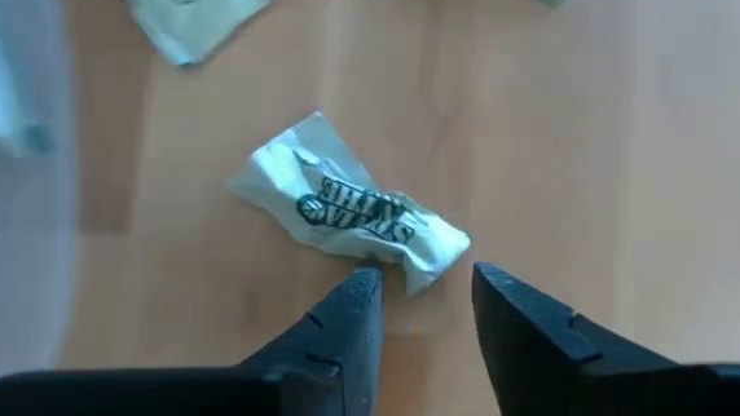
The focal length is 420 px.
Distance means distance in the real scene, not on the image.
line length the point at 492,397 to the point at 49,364: 112 mm
distance from camera to the point at 492,397: 112 mm
the point at 401,52 depth: 115 mm
the point at 295,110 distance from viewpoint: 112 mm
depth to the point at 675,186: 118 mm
sensor-to-point at 356,132 distance: 113 mm
the point at 245,1 range from camera: 112 mm
